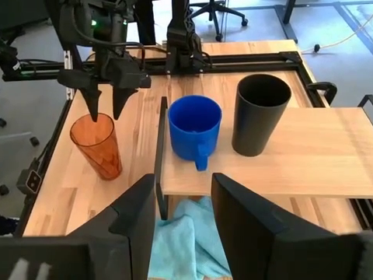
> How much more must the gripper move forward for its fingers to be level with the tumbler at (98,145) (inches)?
It's 14.4 inches.
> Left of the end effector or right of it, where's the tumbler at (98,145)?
I'd say left.
